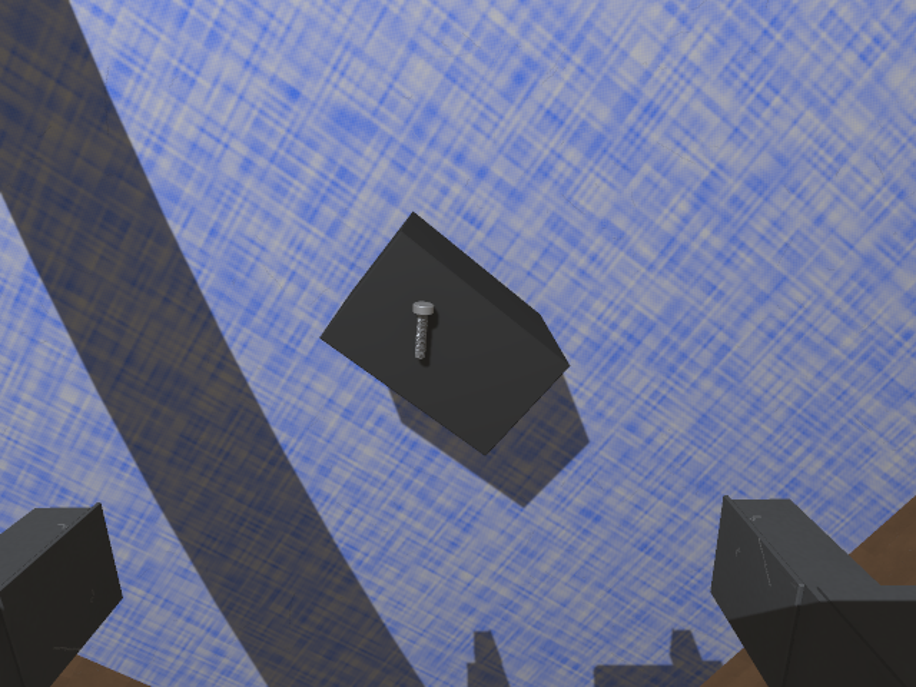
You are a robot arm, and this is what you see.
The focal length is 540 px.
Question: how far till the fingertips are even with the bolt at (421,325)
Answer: 15.4 centimeters along the approach axis.

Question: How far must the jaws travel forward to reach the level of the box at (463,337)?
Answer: Still 16.1 centimeters.

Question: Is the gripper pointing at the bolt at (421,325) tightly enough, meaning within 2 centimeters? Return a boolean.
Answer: True

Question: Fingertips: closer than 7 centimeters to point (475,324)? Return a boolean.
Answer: False

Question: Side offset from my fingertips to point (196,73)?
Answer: 13.7 centimeters to the left.

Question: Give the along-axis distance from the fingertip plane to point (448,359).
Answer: 16.2 centimeters.

